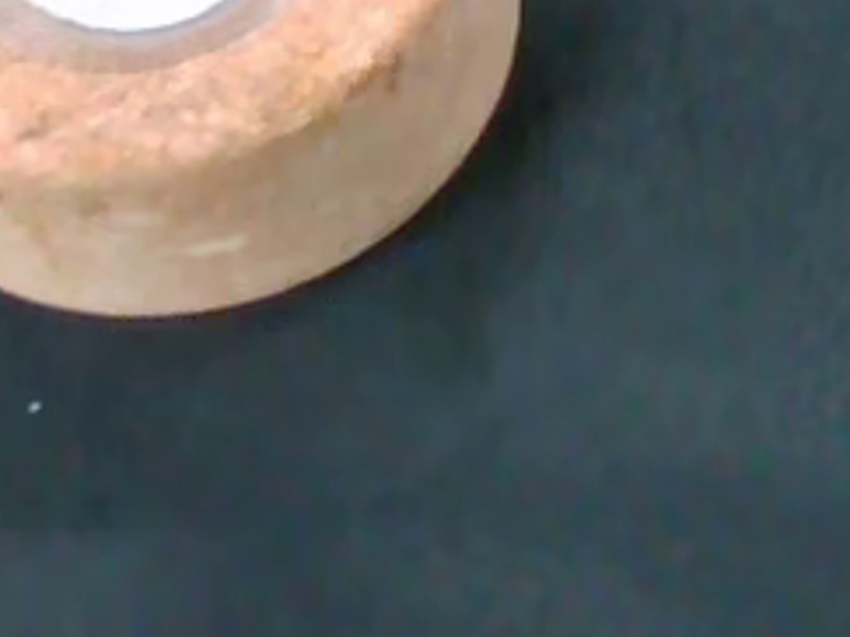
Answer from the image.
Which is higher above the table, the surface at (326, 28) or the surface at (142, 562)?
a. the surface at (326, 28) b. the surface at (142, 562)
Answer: a. the surface at (326, 28)
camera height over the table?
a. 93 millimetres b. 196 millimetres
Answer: b. 196 millimetres
